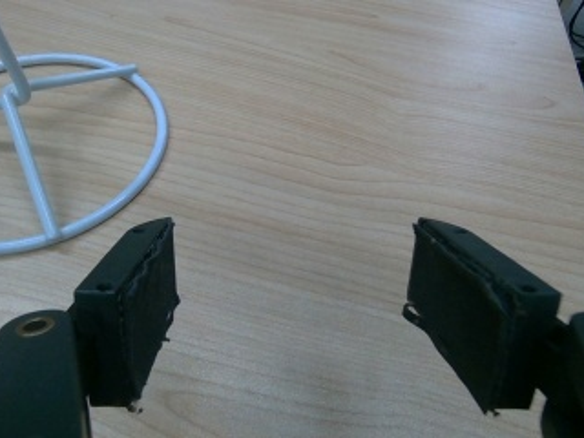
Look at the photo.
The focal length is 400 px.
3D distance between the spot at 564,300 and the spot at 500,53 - 18.3 cm
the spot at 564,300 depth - 17.2 cm
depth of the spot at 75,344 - 5.8 cm
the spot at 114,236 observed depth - 16.3 cm
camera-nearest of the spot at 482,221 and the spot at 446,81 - The spot at 482,221
